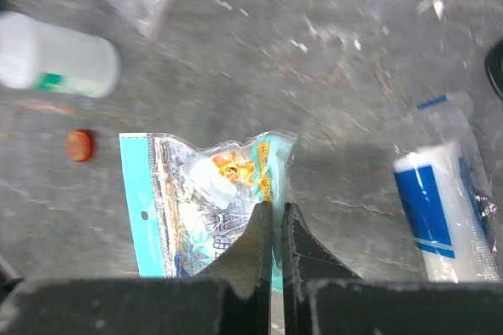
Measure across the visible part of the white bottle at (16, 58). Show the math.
Physical span: about 4.4 cm
Endpoints: (8, 86), (28, 17)
Span in pixels = sqrt((28 - 8)^2 + (86 - 17)^2) = 72 px
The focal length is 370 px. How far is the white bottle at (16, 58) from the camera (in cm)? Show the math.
Depth = focal length * physical span / span in pixels = 370 * 4.4 / 72 = 22.6 cm
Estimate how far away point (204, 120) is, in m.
0.242
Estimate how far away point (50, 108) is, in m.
0.311
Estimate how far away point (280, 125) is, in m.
0.219
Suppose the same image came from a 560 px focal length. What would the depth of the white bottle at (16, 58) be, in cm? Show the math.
Depth = focal length * physical span / span in pixels = 560 * 4.4 / 72 = 34.2 cm
